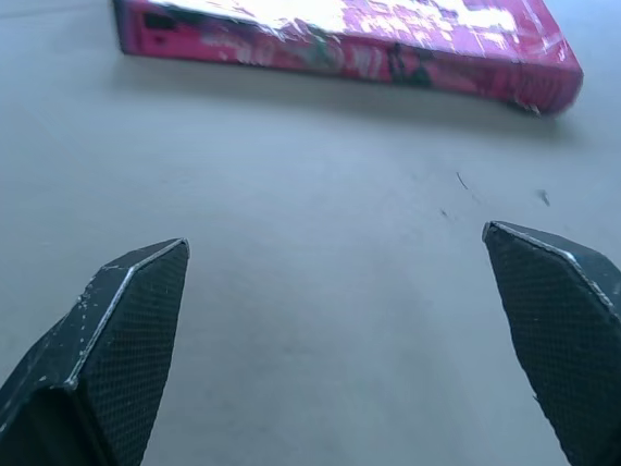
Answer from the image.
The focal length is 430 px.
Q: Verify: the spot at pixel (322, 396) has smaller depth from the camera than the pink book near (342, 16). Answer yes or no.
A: yes
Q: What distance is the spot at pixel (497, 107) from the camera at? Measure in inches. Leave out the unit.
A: 8.6
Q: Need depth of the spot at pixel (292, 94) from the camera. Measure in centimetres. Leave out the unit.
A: 19.1
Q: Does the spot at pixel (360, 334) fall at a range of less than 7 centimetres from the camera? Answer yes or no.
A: no
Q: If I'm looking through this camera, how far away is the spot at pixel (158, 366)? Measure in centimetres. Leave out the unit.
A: 7.9
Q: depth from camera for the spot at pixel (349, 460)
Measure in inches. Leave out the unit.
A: 4.2
